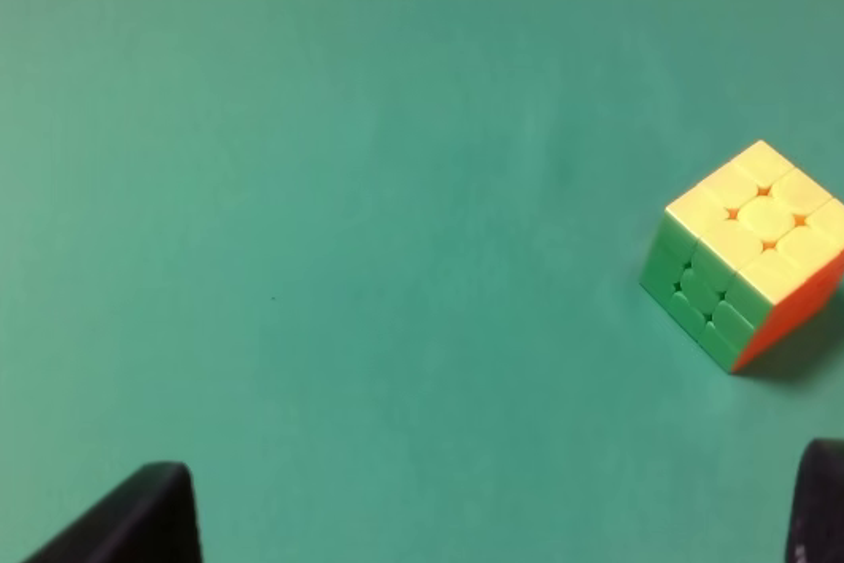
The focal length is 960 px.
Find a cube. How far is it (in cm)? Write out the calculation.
Position in the image: (757, 245)
Opposite edges: (679, 321), (816, 184)
Size in the image = √((816 - 679)² + (321 - 184)²) = 194 px
Physical size ≈ 6.9 cm
Depth = focal length · physical size / size in the image = 960 · 6.9 / 194 = 34.1 cm
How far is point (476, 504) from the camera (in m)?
0.327
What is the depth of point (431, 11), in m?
0.460
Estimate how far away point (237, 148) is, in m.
0.420
